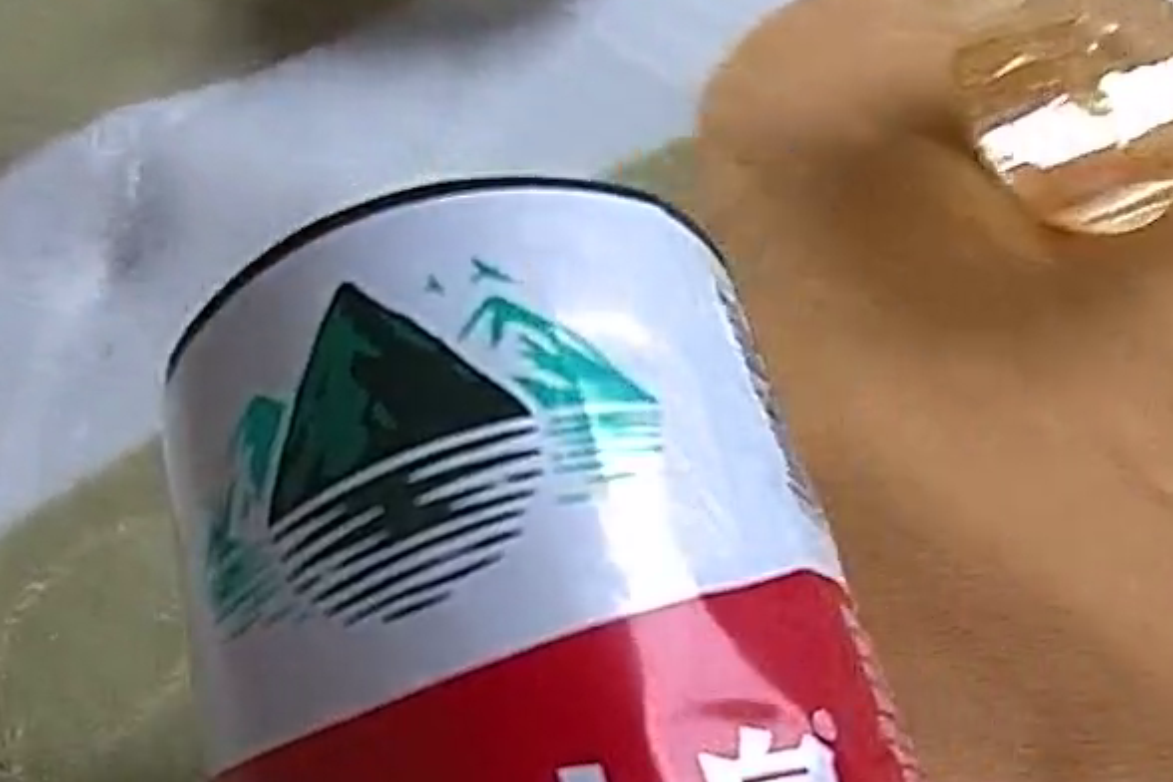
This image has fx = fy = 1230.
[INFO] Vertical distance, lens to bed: 6.4 inches
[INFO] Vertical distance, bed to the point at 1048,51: 1.0 inches
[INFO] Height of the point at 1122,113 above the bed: 1.0 inches
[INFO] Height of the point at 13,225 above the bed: 0.0 inches
